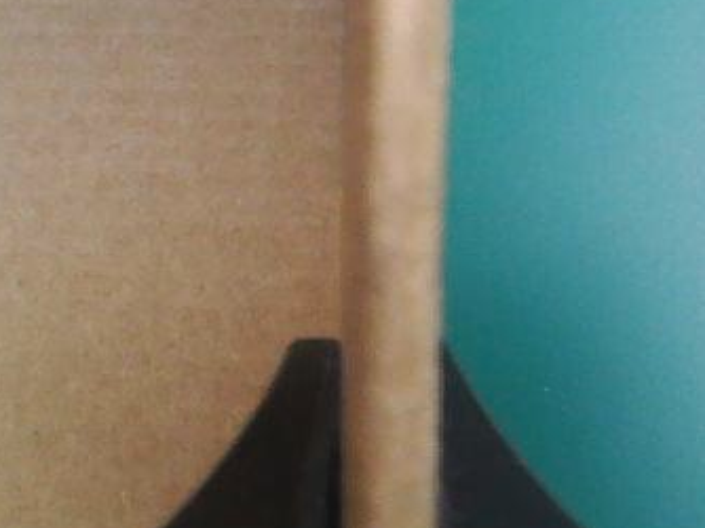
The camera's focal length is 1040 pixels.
**Question:** what depth is point (x=402, y=398) at
In millimetres, please.
**Answer:** 66 mm

**Question:** Which is the closer of the two, point (x=51, y=142) or point (x=452, y=243)?
**Answer:** point (x=51, y=142)

**Question:** Is point (x=224, y=49) located more distant from the camera compared to point (x=649, y=290)? (Y/N)
**Answer:** N

**Question:** Compare point (x=507, y=100) with point (x=30, y=246): which one is closer to the camera?
**Answer:** point (x=30, y=246)

**Question:** Between point (x=507, y=100) and point (x=402, y=398), how far is it? In millimetres, please.
**Answer:** 274 mm

